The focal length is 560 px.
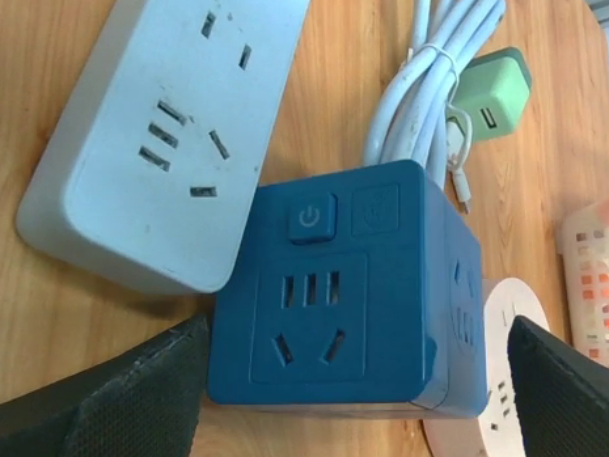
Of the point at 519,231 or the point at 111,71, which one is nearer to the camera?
the point at 111,71

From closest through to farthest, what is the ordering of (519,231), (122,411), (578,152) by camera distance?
(122,411)
(519,231)
(578,152)

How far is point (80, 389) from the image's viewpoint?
3.88 inches

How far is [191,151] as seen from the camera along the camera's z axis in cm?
14.0

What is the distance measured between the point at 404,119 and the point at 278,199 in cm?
8.0

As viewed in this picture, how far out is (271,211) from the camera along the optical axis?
6.10 inches

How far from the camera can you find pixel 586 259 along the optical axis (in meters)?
0.38

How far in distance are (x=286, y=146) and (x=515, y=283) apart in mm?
139

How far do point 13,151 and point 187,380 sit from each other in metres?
0.07

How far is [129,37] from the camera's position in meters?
0.13

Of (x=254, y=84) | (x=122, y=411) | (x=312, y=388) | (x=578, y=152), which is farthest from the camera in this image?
(x=578, y=152)

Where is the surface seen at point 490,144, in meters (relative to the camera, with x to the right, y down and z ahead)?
(0.116, -0.052, 0.339)

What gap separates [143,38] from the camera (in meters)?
0.14

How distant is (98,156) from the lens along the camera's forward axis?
0.12m

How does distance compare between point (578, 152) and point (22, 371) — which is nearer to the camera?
point (22, 371)

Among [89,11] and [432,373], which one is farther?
[89,11]

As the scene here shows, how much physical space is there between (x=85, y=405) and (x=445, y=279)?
0.09 metres

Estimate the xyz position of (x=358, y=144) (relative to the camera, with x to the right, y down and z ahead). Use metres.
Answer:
(0.023, -0.035, 0.238)

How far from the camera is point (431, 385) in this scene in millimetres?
120

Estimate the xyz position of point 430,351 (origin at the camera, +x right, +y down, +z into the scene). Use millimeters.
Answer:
(28, 27, 121)

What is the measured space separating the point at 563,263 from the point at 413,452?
0.762 feet

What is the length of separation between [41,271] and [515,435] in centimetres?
20.8

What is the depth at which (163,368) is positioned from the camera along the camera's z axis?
0.12 m
